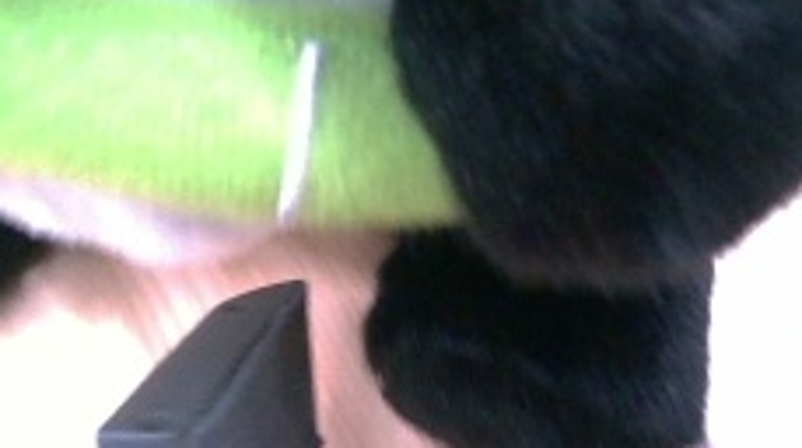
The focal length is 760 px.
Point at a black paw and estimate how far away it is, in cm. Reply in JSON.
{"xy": [551, 379], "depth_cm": 11.2}
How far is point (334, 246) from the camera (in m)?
0.134
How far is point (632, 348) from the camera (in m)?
0.114
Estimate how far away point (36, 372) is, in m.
0.120
